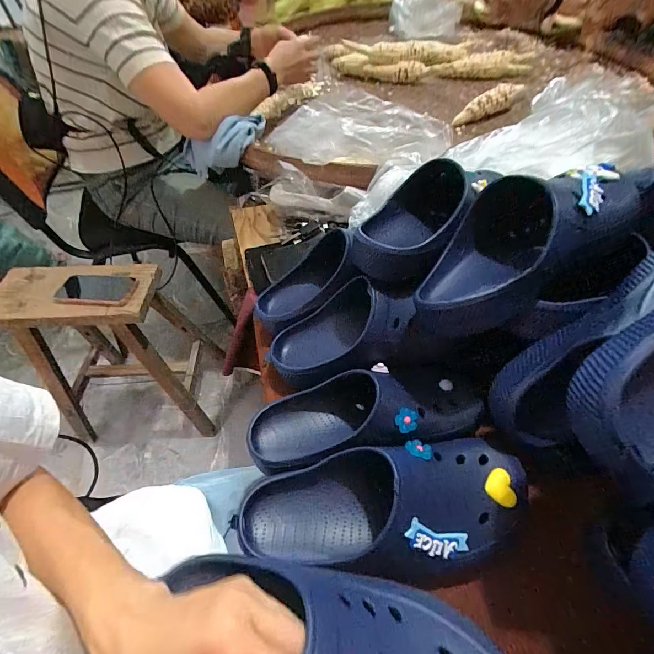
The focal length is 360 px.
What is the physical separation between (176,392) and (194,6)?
5.944 feet

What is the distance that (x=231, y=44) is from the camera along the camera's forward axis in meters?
1.04

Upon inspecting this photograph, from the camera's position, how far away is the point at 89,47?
0.78 m

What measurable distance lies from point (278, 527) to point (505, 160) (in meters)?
0.54

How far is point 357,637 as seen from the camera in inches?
8.35

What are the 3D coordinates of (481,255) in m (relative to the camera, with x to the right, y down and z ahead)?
(0.173, -0.080, 0.404)

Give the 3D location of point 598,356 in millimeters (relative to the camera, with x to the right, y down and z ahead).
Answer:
(184, 20, 245)

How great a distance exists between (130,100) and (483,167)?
2.791ft

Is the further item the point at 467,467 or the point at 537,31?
the point at 537,31

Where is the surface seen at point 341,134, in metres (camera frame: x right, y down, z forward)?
(0.024, -0.315, 0.594)

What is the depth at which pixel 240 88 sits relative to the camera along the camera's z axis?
81.6 cm

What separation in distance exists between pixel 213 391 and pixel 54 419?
3.034 ft

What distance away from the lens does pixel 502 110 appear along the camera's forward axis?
90.7cm

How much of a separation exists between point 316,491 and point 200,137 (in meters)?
0.73

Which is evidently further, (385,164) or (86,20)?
(86,20)

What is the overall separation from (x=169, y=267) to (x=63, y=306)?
398 mm

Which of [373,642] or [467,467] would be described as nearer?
[373,642]

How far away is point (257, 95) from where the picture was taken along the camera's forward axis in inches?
32.45

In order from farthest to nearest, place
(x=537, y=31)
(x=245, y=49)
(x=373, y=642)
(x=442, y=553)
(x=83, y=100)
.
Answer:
1. (x=537, y=31)
2. (x=245, y=49)
3. (x=83, y=100)
4. (x=442, y=553)
5. (x=373, y=642)

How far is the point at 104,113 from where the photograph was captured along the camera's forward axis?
0.88 meters

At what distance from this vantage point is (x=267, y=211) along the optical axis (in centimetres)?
72.3

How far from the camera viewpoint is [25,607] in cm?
22.2

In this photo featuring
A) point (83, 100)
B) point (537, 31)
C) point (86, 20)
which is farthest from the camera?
point (537, 31)
